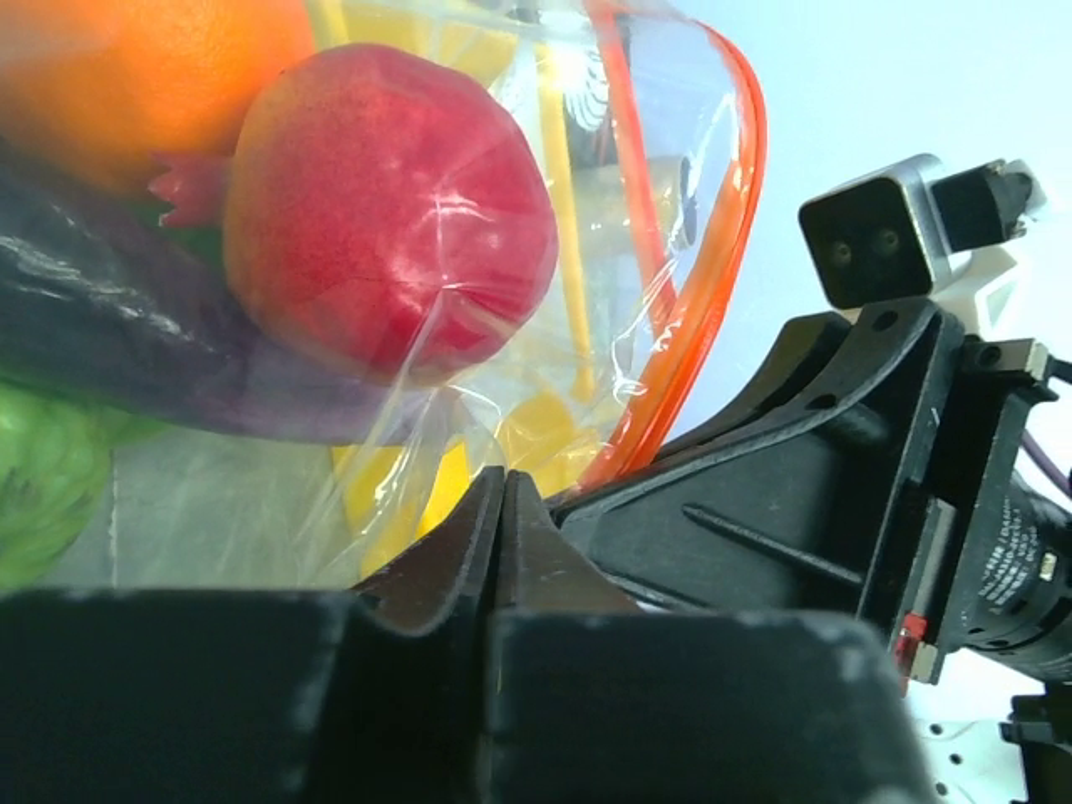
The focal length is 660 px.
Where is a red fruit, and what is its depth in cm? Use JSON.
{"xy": [389, 218], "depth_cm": 13.4}
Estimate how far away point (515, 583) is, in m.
0.08
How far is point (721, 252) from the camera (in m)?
0.17
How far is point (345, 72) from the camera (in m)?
0.14
